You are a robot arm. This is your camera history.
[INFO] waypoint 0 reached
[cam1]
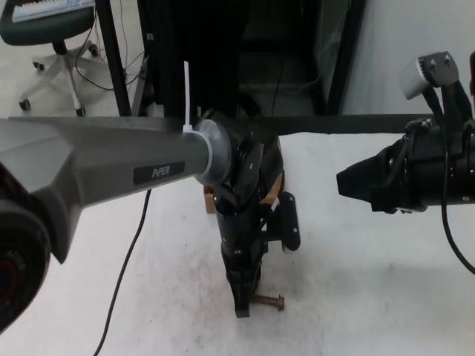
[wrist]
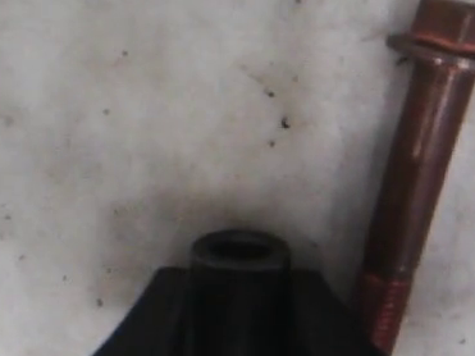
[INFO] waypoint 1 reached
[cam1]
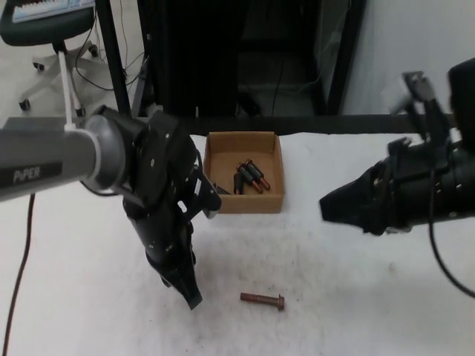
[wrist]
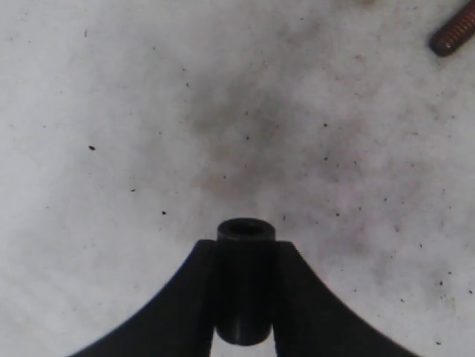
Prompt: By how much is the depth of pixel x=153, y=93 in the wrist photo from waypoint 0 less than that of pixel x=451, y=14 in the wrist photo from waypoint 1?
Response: 2.3 cm.

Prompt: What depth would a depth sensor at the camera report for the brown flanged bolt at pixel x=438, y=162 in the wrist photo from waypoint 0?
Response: 10.5 cm.

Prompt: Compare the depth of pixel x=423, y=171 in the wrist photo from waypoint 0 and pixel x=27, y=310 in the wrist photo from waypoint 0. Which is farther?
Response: Pixel x=27, y=310 in the wrist photo from waypoint 0.

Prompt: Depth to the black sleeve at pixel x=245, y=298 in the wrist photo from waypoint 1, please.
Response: 10.2 cm.

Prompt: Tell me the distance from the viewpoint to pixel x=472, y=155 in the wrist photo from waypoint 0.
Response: 11.4 cm.

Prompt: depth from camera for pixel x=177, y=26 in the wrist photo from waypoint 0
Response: 11.1 cm.

